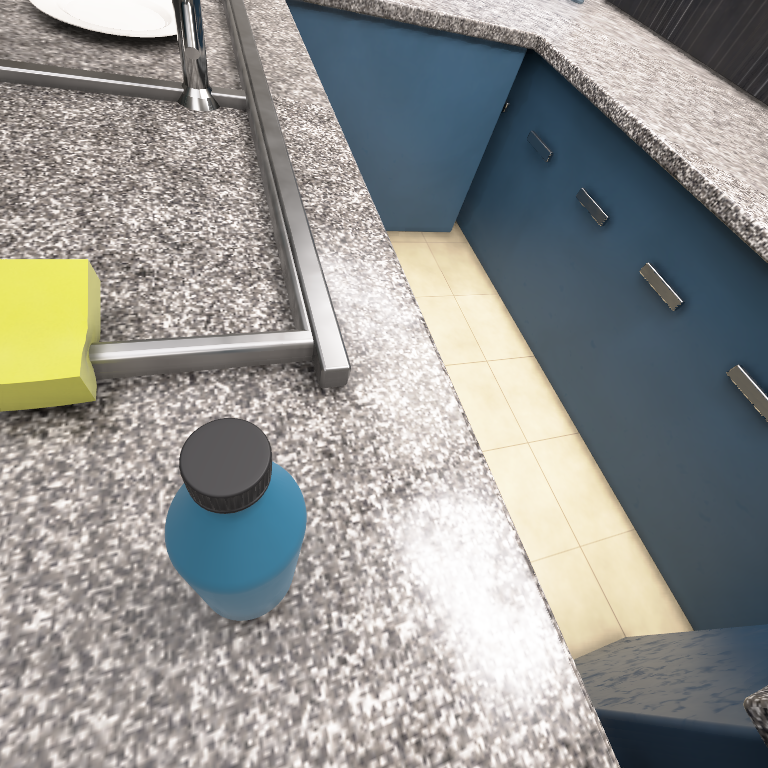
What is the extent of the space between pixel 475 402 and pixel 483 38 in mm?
1360

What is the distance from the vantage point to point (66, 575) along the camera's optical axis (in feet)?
0.973

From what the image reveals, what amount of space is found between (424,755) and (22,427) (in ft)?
1.333

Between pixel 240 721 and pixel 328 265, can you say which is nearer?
pixel 240 721

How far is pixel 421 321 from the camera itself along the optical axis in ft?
1.735

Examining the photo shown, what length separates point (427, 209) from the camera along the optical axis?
2113 millimetres

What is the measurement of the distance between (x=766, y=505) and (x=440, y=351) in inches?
44.45

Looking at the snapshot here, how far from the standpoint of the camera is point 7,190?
0.493 metres

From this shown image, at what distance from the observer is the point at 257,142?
63.3cm

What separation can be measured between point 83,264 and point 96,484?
0.664ft

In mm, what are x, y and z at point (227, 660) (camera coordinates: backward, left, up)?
(-290, 111, -196)

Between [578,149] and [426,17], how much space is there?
0.708 m

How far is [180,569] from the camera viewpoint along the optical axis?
190 mm

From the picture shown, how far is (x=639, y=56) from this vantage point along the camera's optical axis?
5.697ft

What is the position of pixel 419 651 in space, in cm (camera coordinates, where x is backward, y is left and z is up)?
(-32.0, -2.8, -21.0)

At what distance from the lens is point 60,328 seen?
1.157ft

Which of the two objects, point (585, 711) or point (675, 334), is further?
point (675, 334)

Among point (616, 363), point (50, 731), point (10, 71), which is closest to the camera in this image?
point (50, 731)

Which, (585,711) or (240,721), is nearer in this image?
(240,721)

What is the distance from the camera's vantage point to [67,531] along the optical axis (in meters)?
0.312

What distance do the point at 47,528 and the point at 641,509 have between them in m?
1.661

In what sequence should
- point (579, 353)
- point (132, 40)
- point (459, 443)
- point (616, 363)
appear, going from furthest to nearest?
point (579, 353) > point (616, 363) > point (132, 40) > point (459, 443)

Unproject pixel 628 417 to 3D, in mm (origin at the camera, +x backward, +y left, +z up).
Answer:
(-1454, -870, -119)
